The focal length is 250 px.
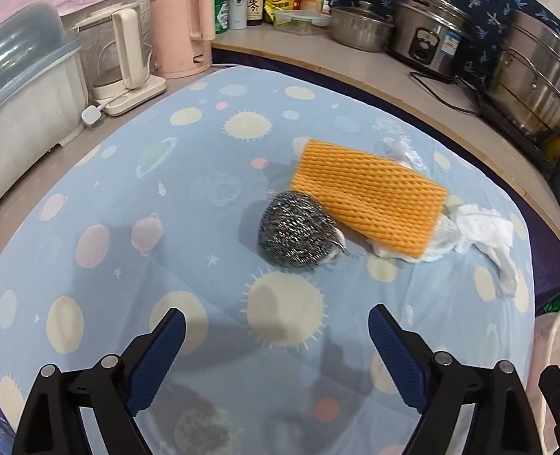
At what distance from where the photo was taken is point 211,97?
13.76 inches

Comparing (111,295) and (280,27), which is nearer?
(111,295)

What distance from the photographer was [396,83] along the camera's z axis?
42.4cm

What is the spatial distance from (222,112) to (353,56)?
1.318ft

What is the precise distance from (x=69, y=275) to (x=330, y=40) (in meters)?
0.792

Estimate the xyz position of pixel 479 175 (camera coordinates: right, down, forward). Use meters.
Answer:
(0.347, -0.094, 0.328)

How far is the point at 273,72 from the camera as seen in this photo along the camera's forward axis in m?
0.426

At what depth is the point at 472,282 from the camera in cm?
21.5

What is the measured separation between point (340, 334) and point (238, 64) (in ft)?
1.944

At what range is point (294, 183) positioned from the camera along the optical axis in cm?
21.5

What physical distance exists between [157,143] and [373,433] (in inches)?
14.90

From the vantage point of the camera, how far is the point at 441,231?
206 millimetres

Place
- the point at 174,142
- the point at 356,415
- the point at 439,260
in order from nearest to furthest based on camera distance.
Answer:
the point at 356,415 → the point at 439,260 → the point at 174,142

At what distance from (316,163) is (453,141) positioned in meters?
0.331

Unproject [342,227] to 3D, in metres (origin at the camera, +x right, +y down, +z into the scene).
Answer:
(0.060, 0.000, 0.235)

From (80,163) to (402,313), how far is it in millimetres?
419

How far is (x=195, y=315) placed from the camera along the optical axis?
0.175m

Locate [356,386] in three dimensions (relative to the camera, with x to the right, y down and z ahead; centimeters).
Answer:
(5.9, 12.0, 15.6)

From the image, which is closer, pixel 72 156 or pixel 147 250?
pixel 147 250

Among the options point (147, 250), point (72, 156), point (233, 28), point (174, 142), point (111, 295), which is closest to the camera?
point (111, 295)

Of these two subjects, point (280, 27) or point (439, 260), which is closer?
point (439, 260)

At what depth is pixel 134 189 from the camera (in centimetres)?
23.5

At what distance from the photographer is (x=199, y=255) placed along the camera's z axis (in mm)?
203
